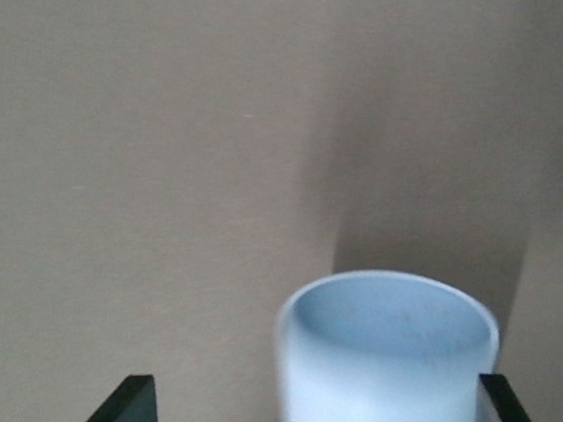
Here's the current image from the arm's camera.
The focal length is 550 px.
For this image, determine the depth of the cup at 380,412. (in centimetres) The cup at 380,412 sits about 15.6 cm away.
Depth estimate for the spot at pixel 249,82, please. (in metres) 0.239 m.
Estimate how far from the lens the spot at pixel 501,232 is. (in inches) Close to 9.1 in.
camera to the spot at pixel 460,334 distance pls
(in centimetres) 17.8 cm or so.
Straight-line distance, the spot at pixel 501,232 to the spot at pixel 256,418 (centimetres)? approx 14.3 cm
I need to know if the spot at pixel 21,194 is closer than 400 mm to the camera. yes
